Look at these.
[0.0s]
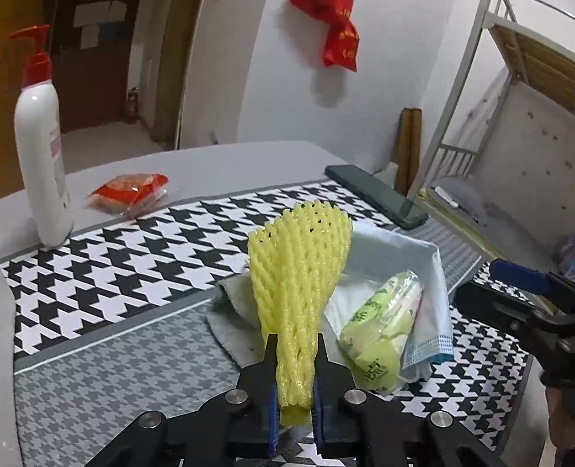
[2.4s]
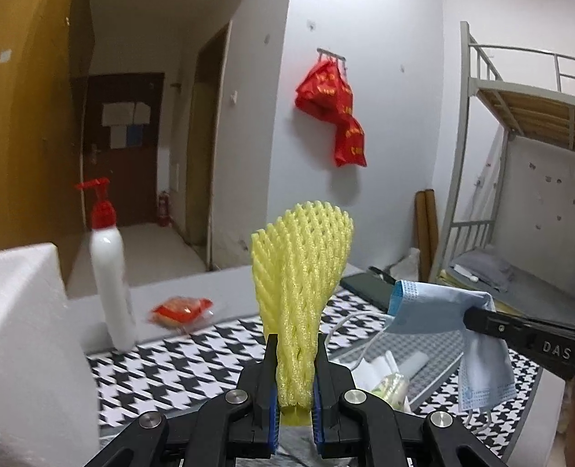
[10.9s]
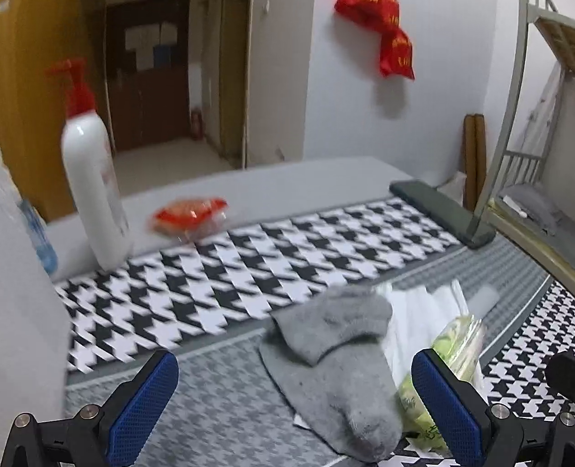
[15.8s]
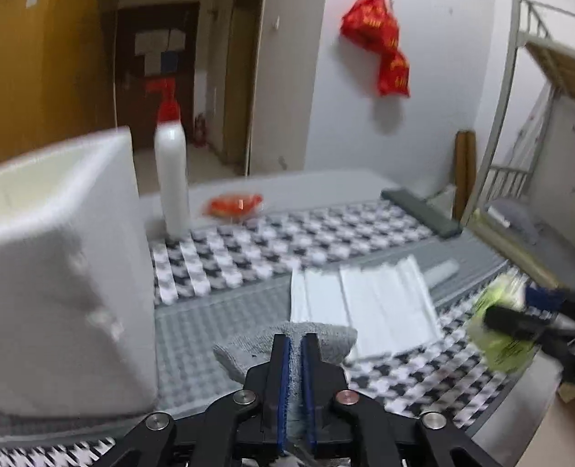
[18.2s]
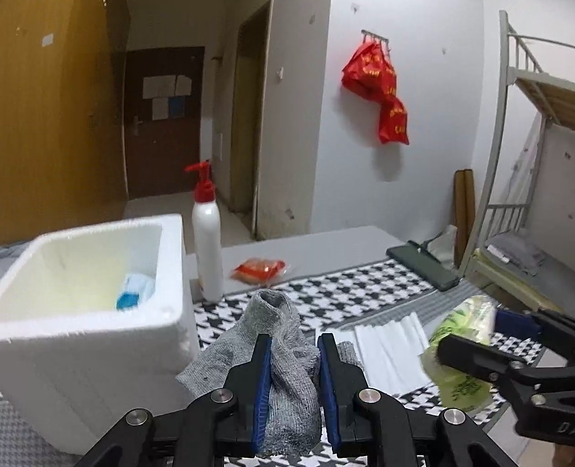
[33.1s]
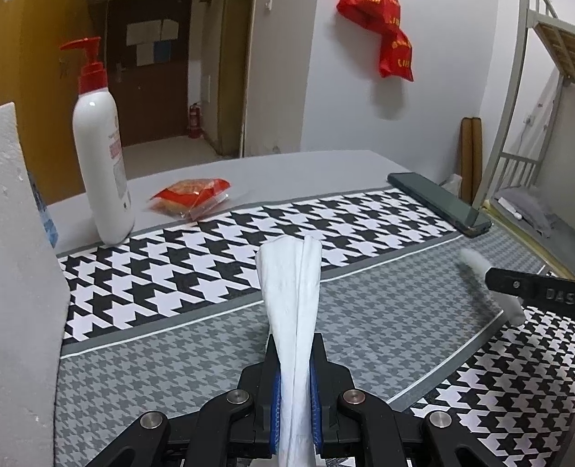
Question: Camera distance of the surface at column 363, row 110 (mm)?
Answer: I'd estimate 1343 mm.

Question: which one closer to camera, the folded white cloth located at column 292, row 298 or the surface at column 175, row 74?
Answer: The folded white cloth located at column 292, row 298 is in front.

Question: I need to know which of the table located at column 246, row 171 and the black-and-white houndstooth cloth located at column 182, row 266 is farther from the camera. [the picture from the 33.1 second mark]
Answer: That would be the table.

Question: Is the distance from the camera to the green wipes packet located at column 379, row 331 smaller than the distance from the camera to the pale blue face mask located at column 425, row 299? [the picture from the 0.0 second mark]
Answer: Yes

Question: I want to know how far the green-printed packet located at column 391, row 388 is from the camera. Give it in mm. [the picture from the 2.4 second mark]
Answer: It's about 218 mm away.

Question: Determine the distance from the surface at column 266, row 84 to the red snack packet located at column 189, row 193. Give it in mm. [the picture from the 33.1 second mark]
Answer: Looks like 1506 mm.

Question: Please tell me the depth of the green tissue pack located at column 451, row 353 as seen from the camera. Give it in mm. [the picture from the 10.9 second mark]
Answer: 135 mm.

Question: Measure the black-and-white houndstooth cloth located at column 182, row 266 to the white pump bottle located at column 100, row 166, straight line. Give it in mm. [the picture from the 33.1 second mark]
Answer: Close to 115 mm.

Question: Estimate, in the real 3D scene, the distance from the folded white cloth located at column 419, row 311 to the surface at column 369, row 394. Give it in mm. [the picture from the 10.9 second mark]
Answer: 87 mm

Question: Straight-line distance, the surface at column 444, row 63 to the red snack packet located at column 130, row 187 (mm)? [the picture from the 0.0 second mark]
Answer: Around 2482 mm, point to point.

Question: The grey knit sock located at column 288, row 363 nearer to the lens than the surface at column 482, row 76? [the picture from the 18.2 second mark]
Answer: Yes

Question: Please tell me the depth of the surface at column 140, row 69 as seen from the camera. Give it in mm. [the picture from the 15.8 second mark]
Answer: It's about 2743 mm away.

